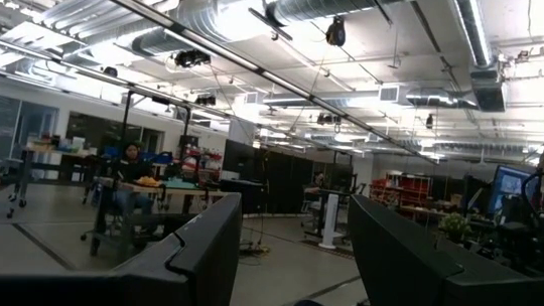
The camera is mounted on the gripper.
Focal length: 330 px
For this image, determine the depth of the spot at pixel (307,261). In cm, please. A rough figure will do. about 383 centimeters
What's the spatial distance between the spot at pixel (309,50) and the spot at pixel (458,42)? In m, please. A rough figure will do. about 1.60 meters
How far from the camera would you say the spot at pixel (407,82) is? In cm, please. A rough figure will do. about 444 centimeters
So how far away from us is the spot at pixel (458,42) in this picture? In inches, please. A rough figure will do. about 132 inches
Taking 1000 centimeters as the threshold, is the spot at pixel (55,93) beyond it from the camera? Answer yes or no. no
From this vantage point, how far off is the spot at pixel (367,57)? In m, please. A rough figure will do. about 3.97 meters
